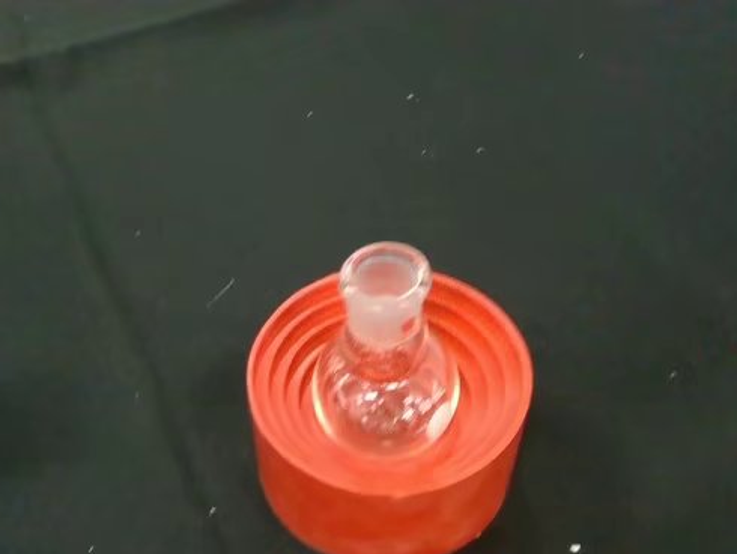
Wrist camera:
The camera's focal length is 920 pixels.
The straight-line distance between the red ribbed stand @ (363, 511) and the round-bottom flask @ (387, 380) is 4.2cm.
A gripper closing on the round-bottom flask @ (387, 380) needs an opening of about 3.7cm.
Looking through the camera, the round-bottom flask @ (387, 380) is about 28.8cm away.
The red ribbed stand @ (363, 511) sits 28.6cm from the camera.
